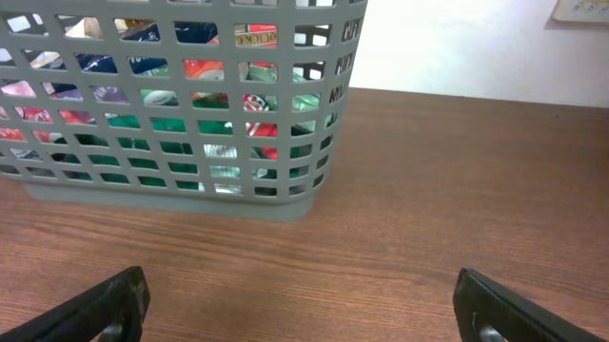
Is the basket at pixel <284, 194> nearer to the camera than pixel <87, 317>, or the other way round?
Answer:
pixel <87, 317>
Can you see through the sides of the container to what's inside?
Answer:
Yes
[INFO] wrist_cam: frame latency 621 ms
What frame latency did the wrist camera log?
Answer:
621 ms
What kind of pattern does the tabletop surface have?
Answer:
Wood grain
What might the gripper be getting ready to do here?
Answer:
Possibly picking items from a basket
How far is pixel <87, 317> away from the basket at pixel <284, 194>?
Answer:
approximately 21.3 cm
